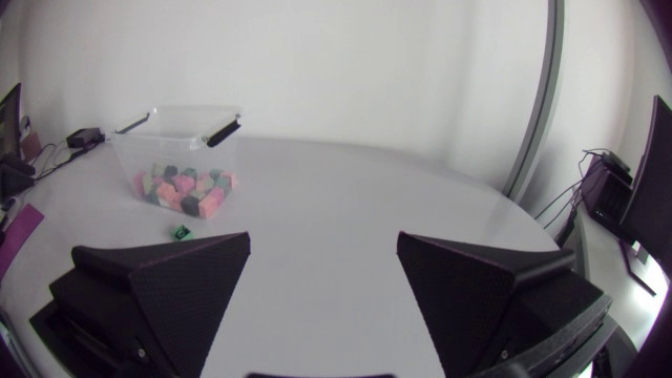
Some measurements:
[request] How distant is the surface at <461, 177> from the surface at <498, 14>? Reply in plain English.
[reply] Approximately 57.6 centimeters.
[request] Tell me the distance from the camera to the surface at <257, 363>. Reply in plain English.
[reply] Somewhere near 21.2 centimeters.
[request] If you measured straight from the surface at <274, 137> to the surface at <218, 87> with a ruler, what would you get? Reply in plain English.
[reply] 25.6 centimeters
[request] How far does the surface at <498, 14> lie from the point of view of this shot? Reply in plain English.
[reply] 48.5 centimeters.
[request] What's the camera's distance to the surface at <218, 87>? Reply in plain English.
[reply] Around 69.0 centimeters.
[request] Depth of the surface at <326, 108> from the viewer? Reply in plain English.
[reply] Around 71.7 centimeters.
